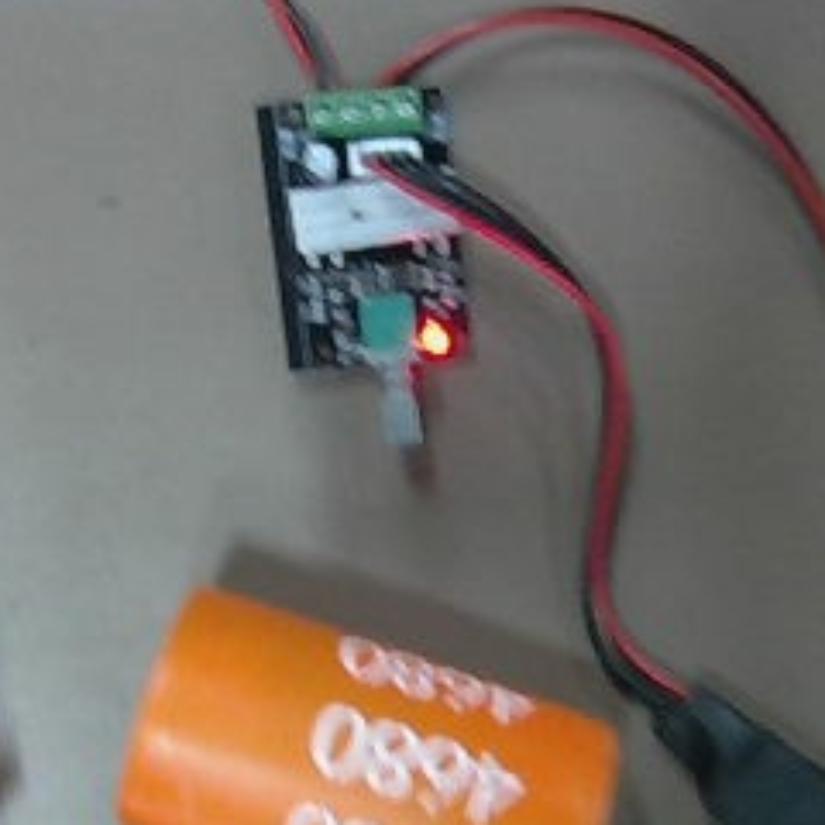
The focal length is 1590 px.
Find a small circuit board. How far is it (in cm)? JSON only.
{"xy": [355, 242], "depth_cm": 29.3}
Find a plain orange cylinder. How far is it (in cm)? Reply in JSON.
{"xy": [424, 795], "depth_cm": 26.8}
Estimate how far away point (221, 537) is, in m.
0.310
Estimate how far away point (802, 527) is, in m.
0.306
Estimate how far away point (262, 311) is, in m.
0.305
